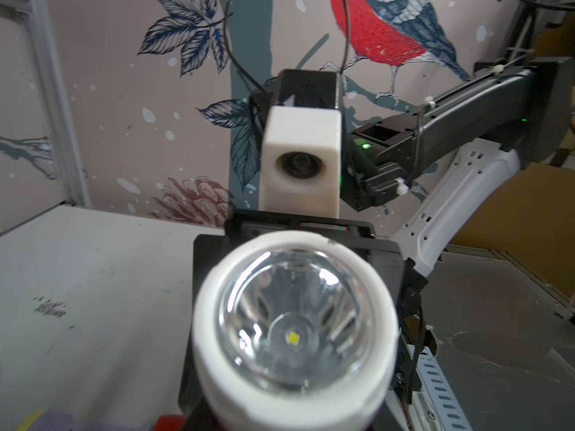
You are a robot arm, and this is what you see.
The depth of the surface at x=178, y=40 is 20.2 inches.
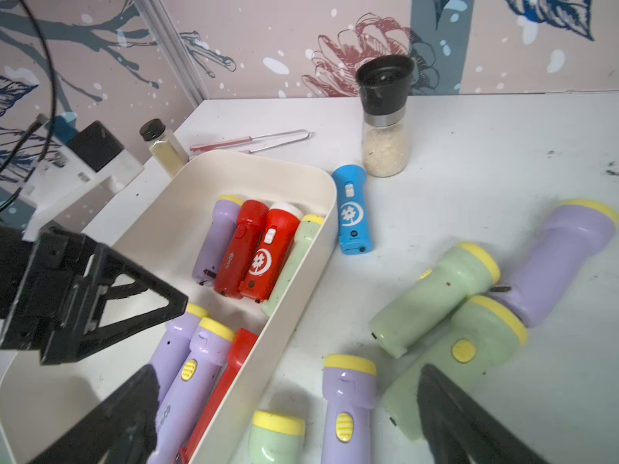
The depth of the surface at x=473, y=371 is 8.2 inches.
